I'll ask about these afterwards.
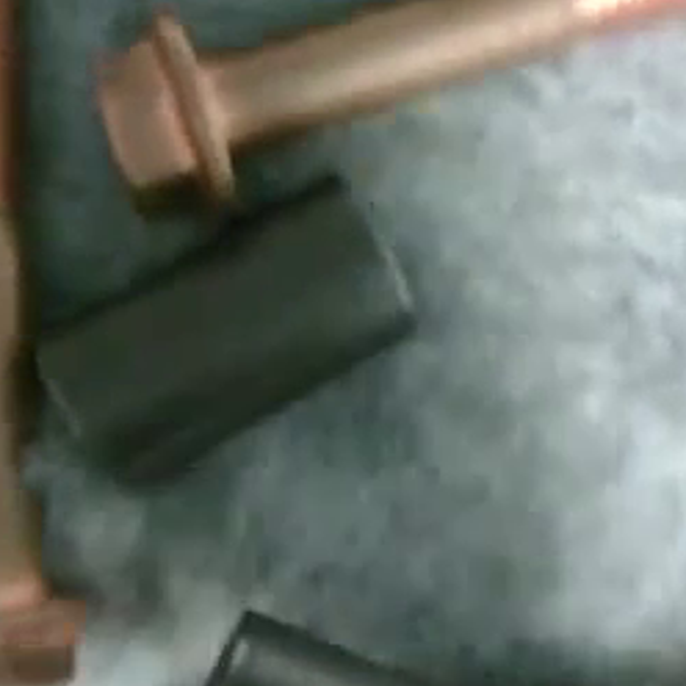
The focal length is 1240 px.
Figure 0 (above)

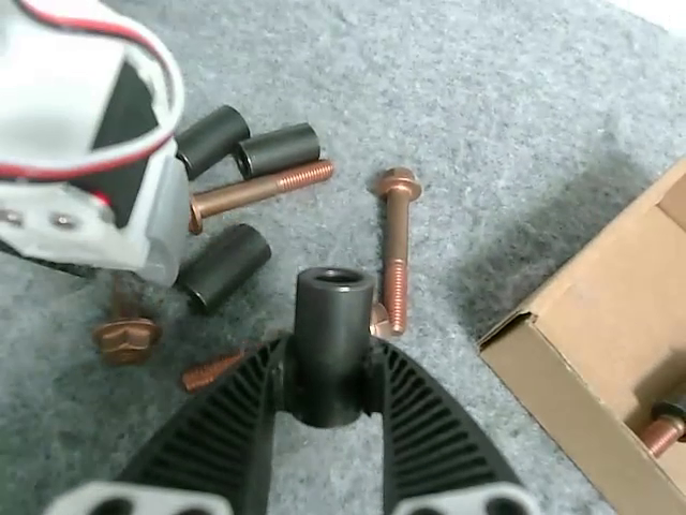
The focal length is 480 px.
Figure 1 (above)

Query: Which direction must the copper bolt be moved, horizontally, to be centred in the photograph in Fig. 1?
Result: Right.
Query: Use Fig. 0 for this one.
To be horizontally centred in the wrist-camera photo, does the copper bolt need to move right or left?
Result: Right.
